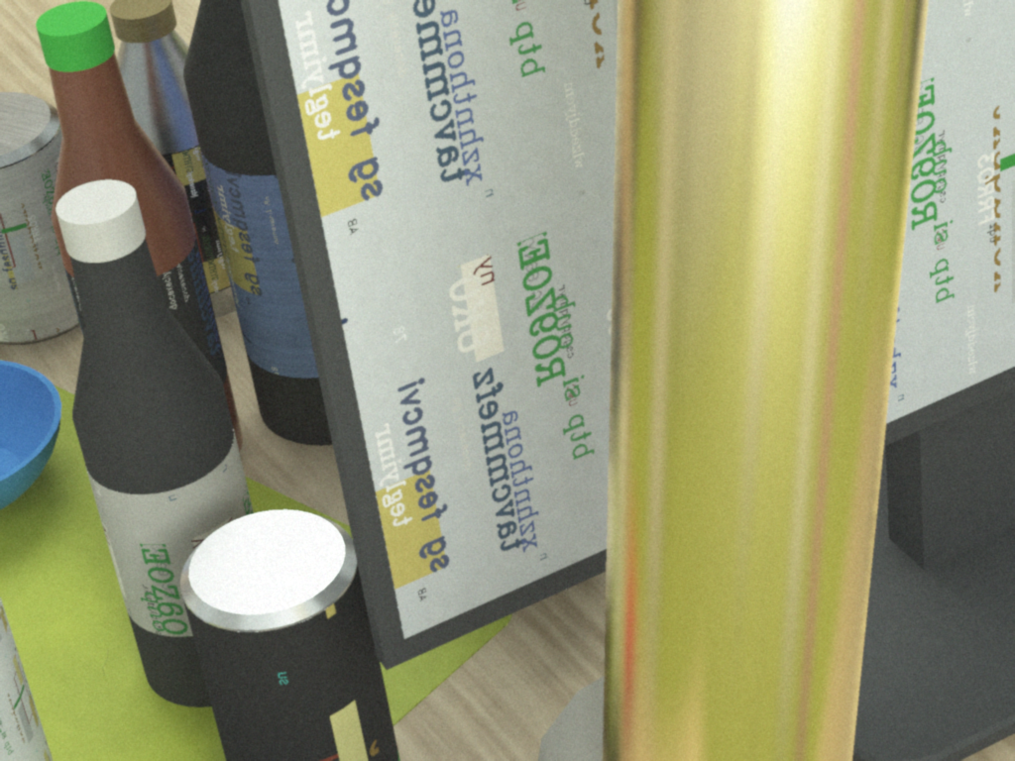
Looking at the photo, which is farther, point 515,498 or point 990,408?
point 990,408

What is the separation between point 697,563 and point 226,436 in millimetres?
417

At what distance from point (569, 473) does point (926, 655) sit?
191 mm

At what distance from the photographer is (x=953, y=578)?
1.029 m

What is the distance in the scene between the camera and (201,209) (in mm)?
1229

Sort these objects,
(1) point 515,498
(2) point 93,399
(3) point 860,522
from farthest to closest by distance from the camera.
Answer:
1. (2) point 93,399
2. (1) point 515,498
3. (3) point 860,522

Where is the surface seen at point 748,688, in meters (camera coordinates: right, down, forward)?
(0.059, 0.076, 0.612)

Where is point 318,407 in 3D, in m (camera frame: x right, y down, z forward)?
(-0.088, 0.013, 1.157)

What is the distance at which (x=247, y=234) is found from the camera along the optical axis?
1.105m

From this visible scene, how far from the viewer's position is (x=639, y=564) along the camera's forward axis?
60.5 cm

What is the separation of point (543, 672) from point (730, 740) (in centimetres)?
41.0

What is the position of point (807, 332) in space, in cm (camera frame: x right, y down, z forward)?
(6.6, -1.1, 55.2)

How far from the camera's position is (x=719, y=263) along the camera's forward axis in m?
0.542

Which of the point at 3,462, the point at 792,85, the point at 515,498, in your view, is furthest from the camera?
the point at 3,462

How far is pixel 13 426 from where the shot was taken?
46.92 inches

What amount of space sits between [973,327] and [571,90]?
0.754ft

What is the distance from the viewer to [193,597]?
0.905 meters

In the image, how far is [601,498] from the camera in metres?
0.912

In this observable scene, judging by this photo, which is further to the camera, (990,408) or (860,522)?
(990,408)

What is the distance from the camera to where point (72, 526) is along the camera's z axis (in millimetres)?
1143

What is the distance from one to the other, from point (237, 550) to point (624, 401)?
364 mm

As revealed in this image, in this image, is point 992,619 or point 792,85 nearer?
point 792,85

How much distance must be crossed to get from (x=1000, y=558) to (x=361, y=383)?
33.3cm
